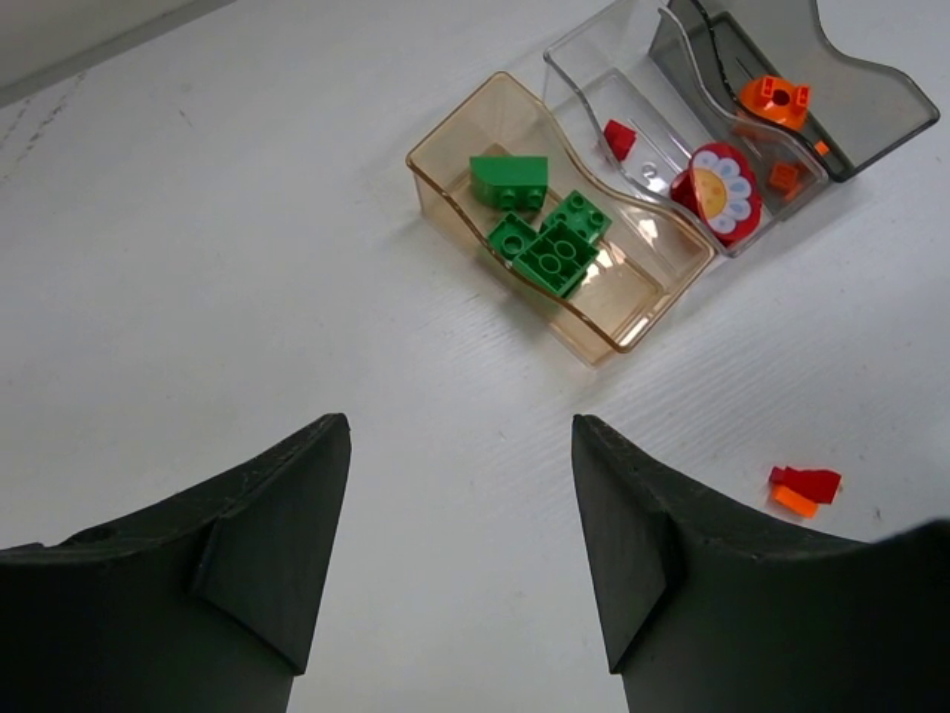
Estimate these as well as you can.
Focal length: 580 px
Moving the tiny orange brick at x=787, y=496 horizontally to reach the small red plastic brick at x=621, y=137: right or left?
Left
Does a 10 centimeters forward stroke of the gripper leave the fingertips short of the tiny orange brick at x=787, y=496? Return a boolean.
False
Say whether the small red plastic brick at x=621, y=137 appears up or down from the tiny orange brick at x=787, y=496 in the image.
Up
